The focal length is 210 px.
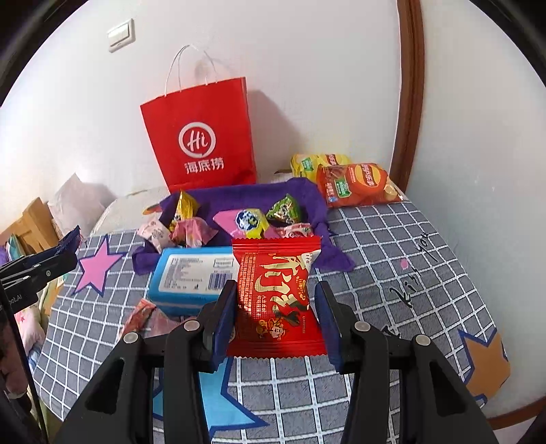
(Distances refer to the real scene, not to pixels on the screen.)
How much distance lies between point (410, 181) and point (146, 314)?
0.79m

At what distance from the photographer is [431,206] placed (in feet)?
1.67

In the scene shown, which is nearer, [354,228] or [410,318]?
[410,318]

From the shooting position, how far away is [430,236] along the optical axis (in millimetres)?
357

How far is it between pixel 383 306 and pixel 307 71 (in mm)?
544

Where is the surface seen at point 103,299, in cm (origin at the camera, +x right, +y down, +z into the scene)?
(-33.1, 12.7, 28.4)

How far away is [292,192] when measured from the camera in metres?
0.45

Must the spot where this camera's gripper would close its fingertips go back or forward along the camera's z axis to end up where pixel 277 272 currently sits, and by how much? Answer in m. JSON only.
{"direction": "back", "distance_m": 0.020}

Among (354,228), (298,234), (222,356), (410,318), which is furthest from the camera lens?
(354,228)

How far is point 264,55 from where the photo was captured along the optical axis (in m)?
0.38

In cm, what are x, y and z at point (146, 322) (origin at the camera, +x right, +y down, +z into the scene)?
(-20.4, 14.1, 26.1)

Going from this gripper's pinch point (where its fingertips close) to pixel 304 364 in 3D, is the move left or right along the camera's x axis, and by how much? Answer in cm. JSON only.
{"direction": "right", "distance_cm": 3.2}

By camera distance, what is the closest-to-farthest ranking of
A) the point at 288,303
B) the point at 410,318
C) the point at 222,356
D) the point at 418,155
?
1. the point at 222,356
2. the point at 288,303
3. the point at 410,318
4. the point at 418,155

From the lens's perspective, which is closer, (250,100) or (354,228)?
(354,228)

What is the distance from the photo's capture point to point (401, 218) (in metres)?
0.40

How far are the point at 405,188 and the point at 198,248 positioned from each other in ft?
2.20

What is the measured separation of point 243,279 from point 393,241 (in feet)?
1.12

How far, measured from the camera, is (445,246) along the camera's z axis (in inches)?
13.09

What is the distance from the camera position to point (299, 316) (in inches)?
3.77

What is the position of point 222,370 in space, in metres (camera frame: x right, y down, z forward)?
(-0.068, 0.171, 0.214)

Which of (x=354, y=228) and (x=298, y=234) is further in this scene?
(x=354, y=228)

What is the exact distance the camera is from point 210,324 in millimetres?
73

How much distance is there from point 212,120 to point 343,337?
43.0cm

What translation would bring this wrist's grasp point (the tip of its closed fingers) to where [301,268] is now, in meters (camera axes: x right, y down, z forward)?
(0.012, -0.017, -0.018)

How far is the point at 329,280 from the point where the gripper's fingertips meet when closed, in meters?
0.20

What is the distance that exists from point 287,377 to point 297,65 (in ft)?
2.05

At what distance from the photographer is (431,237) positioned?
355 millimetres
